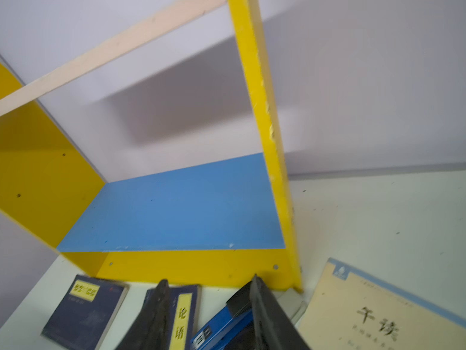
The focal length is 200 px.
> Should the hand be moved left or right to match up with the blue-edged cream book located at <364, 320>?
right
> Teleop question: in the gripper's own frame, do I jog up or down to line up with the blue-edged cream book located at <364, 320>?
down
